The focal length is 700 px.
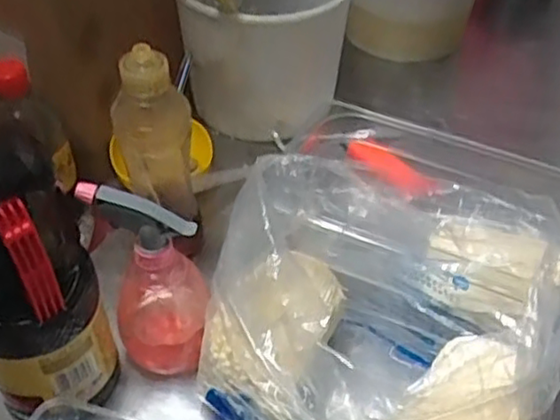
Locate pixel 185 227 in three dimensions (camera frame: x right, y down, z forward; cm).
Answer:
(-7.3, 1.4, 53.9)

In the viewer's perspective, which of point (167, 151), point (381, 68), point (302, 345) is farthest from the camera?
point (381, 68)

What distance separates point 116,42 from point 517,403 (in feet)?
1.813

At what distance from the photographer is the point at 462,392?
412 millimetres

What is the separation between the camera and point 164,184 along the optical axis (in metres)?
0.662

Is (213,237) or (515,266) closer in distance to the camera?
(515,266)

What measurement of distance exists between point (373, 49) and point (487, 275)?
528 mm

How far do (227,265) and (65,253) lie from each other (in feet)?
0.395

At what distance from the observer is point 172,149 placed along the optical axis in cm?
63.2

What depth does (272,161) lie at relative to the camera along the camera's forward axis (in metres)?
0.542

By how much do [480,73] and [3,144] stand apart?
0.807 meters

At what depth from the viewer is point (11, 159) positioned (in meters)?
0.457

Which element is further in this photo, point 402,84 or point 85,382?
point 402,84

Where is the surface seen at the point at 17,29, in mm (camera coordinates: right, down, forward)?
(-252, -172, 690)

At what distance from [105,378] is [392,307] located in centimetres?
25.9

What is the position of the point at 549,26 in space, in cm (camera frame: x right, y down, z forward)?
(41.7, -28.2, 109.3)

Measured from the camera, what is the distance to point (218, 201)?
75.7cm

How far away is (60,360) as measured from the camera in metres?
0.533

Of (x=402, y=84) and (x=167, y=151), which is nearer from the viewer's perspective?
(x=167, y=151)

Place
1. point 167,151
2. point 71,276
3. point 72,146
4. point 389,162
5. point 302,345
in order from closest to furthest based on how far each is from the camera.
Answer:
point 302,345
point 71,276
point 167,151
point 72,146
point 389,162

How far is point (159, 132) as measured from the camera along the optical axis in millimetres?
618

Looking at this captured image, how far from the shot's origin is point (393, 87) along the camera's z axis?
100.8cm

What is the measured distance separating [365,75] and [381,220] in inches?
17.49
